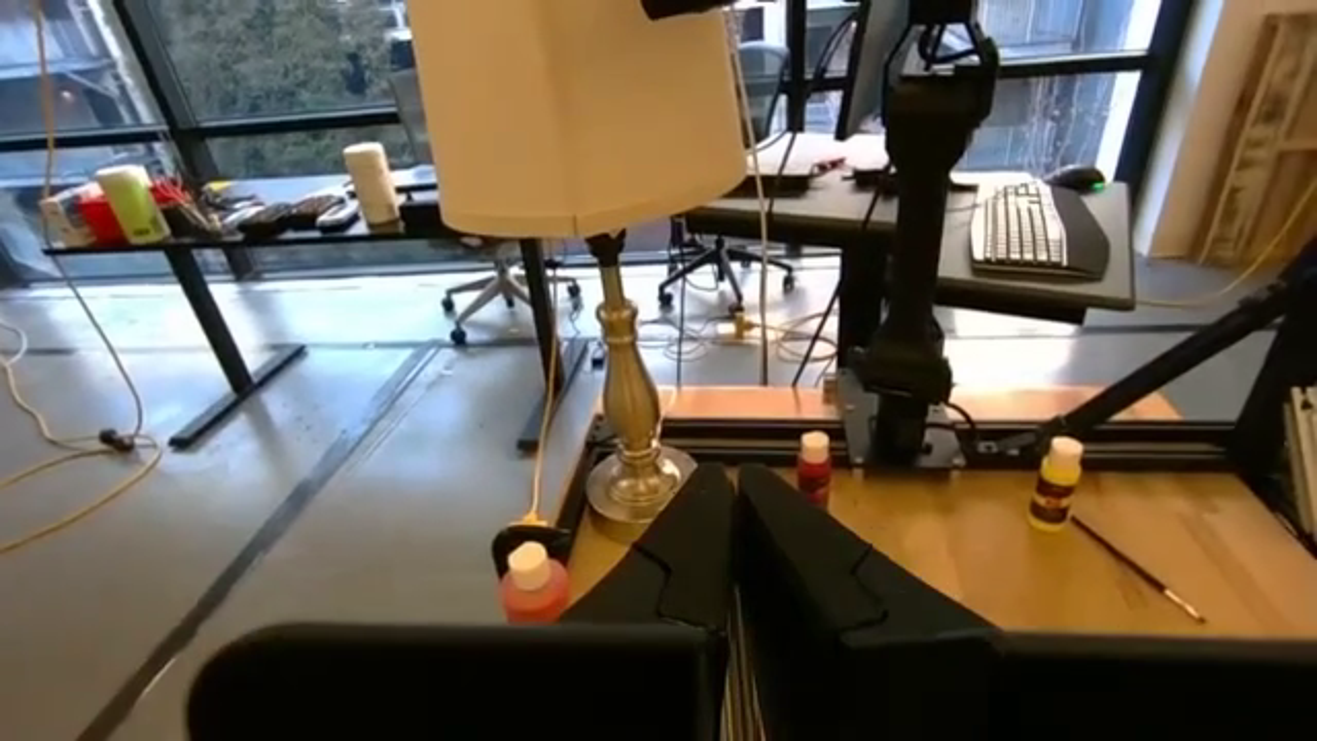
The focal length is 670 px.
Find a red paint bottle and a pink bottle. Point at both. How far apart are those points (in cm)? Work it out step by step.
Red paint bottle: at (815, 445), depth ≈ 67.2 cm
Pink bottle: at (531, 589), depth ≈ 47.3 cm
Gap across the image ≈ 26.0 cm
Depth gap = 67.2 - 47.3 = 19.9 cm
Distance = √(gap across the image² + depth gap²) = √(26.0² + 19.9²) = 32.7 cm
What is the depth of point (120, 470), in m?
2.332
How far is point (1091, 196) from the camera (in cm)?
129.0
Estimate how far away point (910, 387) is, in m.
0.704
